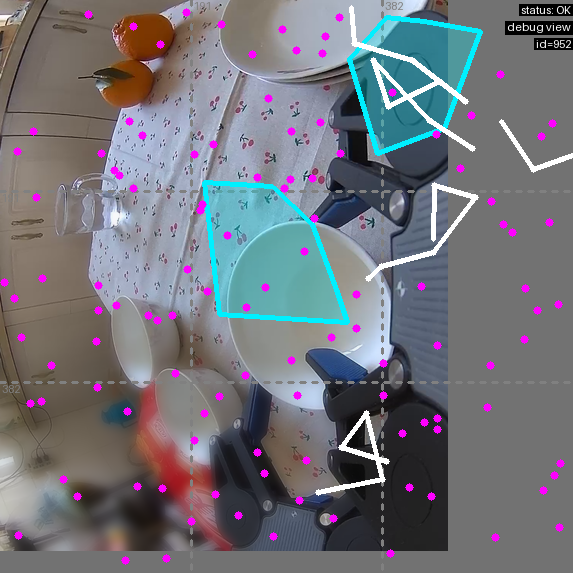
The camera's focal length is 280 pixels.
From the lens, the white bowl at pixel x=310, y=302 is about 17.0 centimeters away.
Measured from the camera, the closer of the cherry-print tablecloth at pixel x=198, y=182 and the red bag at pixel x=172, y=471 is the cherry-print tablecloth.
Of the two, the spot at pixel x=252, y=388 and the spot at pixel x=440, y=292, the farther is the spot at pixel x=252, y=388.
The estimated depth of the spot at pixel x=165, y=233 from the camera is 34.1 centimeters.
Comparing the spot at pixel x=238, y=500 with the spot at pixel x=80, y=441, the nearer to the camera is the spot at pixel x=238, y=500.
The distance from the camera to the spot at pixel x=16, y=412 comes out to 123.3 centimeters.
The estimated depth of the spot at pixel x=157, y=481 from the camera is 118.4 centimeters.
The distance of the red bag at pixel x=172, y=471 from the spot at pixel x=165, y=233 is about 46.8 centimeters.
